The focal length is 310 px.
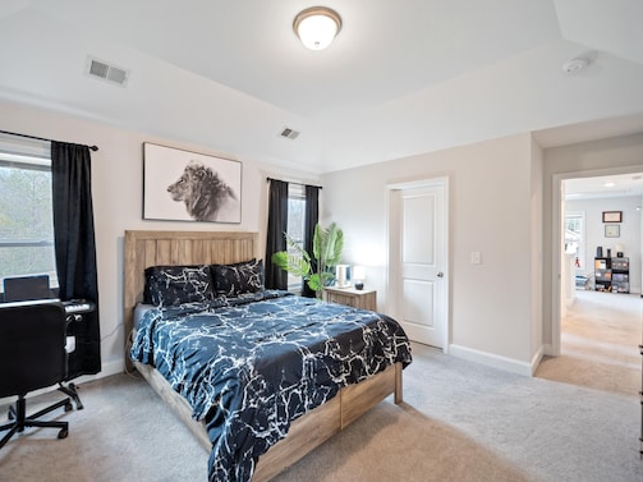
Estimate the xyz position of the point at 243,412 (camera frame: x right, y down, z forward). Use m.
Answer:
(-0.38, 0.83, 1.48)

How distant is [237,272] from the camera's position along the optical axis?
11.3 feet

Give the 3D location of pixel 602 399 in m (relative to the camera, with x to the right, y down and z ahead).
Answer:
(2.34, 1.33, 2.78)

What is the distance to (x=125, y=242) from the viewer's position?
2.95 m

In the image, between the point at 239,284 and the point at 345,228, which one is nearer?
the point at 239,284

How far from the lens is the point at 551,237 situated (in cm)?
378

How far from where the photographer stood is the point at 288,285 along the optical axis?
4661mm

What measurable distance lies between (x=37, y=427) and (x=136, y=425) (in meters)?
0.66

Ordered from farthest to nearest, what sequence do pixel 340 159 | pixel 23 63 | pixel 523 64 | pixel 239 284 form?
1. pixel 340 159
2. pixel 239 284
3. pixel 523 64
4. pixel 23 63

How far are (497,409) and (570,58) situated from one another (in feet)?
9.01

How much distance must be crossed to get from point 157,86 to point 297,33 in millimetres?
1389

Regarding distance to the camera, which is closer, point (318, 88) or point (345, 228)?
point (318, 88)

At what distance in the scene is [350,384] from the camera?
2094mm

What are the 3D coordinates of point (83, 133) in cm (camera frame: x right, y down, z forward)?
(-224, -101, 275)

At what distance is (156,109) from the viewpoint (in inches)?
114

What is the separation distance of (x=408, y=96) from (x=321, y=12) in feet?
5.06

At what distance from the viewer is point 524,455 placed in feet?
6.70

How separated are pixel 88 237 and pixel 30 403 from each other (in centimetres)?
141

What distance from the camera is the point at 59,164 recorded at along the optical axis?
8.40 ft

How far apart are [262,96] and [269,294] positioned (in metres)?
2.07

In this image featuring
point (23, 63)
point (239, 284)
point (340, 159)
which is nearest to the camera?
point (23, 63)

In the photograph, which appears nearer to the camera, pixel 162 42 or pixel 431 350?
pixel 162 42

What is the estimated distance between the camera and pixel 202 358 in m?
1.79
